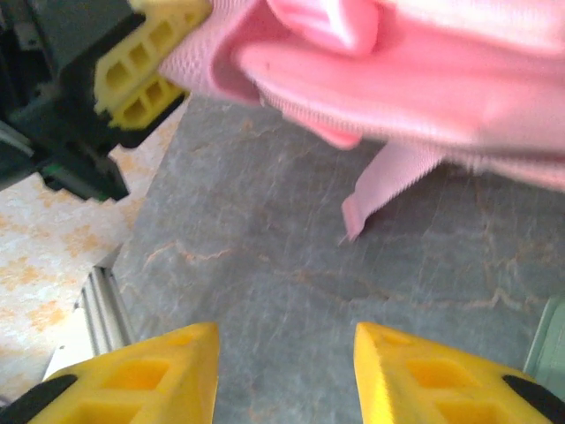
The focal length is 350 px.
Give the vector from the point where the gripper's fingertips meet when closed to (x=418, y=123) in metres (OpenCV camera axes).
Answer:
(0.036, -0.059, 0.001)

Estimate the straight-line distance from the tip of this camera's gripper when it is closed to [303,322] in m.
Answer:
0.143

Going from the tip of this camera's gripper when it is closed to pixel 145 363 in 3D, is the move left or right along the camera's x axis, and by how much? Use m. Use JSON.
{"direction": "left", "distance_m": 0.029}

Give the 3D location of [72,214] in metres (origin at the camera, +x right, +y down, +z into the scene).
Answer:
(-0.323, 0.008, 0.519)

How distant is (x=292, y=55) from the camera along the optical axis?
0.376 ft

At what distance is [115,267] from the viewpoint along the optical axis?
501mm

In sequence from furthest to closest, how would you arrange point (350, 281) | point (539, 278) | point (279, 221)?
1. point (279, 221)
2. point (350, 281)
3. point (539, 278)

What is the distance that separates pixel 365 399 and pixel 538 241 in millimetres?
119

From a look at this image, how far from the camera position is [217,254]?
0.324 meters

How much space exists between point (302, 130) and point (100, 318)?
0.404 metres

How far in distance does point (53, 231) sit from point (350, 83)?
55.7cm

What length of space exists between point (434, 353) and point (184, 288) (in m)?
0.314

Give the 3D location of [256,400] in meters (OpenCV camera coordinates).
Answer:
(-0.021, 0.134, 0.240)

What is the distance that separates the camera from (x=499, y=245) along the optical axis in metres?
0.161

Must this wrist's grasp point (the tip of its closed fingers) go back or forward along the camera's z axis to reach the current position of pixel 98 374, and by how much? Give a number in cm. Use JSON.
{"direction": "back", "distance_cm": 2.9}

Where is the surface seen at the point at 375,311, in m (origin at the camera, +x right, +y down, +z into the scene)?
(0.051, 0.058, 0.196)

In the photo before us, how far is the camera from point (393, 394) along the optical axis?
6.3cm

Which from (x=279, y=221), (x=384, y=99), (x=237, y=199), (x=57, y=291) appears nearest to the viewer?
(x=384, y=99)

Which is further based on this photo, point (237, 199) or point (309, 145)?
point (237, 199)

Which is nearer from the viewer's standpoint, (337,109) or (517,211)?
(337,109)

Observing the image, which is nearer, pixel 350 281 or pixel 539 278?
pixel 539 278

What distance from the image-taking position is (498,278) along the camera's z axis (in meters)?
0.158

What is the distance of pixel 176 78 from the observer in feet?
0.452

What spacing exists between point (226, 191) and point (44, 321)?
44.7 cm

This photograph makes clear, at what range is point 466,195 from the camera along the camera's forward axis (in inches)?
7.01

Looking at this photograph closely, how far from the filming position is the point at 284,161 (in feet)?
0.961

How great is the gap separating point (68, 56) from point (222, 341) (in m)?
0.234
